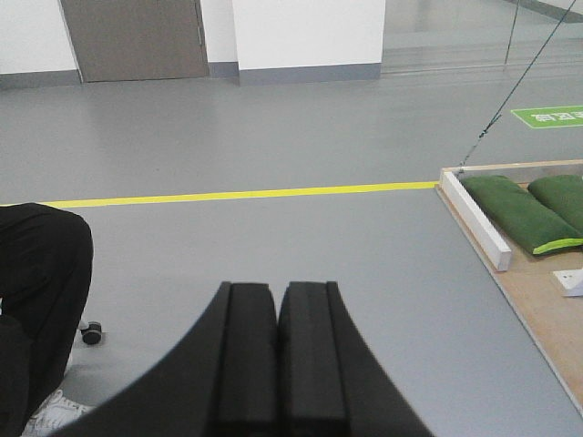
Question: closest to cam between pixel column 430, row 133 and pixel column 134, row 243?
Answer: pixel column 134, row 243

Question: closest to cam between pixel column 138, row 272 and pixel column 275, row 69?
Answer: pixel column 138, row 272

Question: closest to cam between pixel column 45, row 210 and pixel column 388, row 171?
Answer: pixel column 45, row 210

